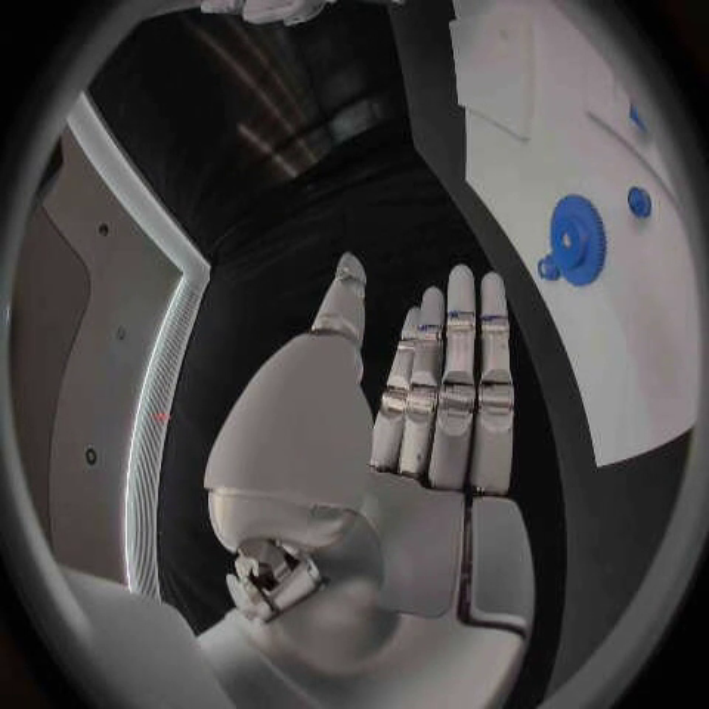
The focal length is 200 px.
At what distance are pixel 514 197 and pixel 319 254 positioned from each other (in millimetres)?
925

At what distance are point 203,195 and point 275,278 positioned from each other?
83.7 centimetres

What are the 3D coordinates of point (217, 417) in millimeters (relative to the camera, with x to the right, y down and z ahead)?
(-716, 262, 874)

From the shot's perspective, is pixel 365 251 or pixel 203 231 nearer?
pixel 365 251

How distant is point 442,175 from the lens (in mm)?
321

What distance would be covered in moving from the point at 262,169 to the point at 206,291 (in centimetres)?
90.5

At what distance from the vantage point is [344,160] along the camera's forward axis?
0.990 metres

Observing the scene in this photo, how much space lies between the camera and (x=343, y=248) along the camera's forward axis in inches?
35.70

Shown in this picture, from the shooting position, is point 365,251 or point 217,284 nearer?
point 365,251

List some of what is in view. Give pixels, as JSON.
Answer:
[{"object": "small blue knob", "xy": [638, 201]}]

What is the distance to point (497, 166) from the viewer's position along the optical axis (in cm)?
16.5

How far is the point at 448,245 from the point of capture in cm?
72.5

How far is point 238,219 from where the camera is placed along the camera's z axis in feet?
3.896

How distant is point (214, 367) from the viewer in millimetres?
1002

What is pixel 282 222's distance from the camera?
1.203 metres

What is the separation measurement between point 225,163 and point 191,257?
2.336 ft

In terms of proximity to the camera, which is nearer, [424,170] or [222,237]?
[424,170]

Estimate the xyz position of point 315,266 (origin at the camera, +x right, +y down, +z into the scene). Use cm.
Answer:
(-20.1, -35.1, 94.7)
